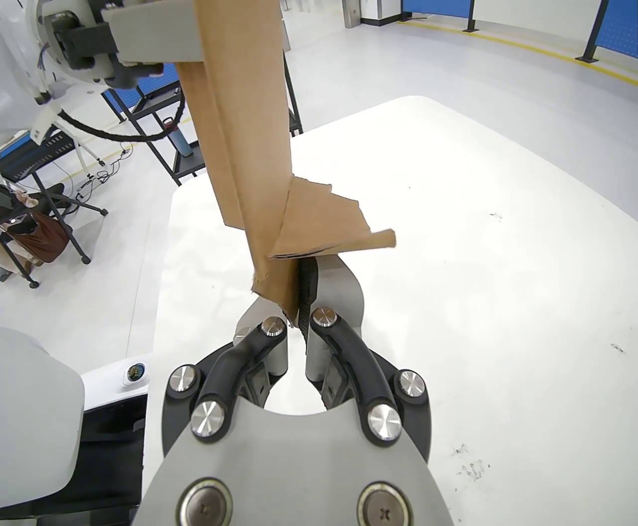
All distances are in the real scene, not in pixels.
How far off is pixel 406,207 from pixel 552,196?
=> approx 181 millimetres
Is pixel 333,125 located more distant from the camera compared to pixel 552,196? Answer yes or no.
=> Yes
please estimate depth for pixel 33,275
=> I'd say 1619 millimetres.
